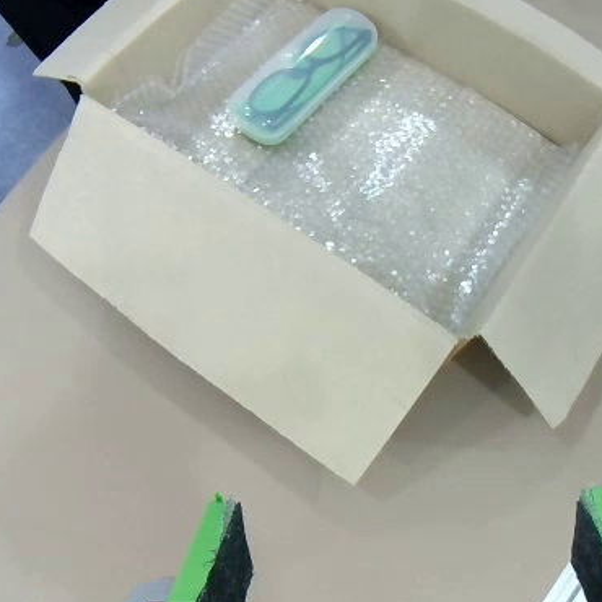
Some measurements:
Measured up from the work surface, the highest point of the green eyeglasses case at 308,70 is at 0.04 meters.
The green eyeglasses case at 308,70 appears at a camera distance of 0.48 meters.
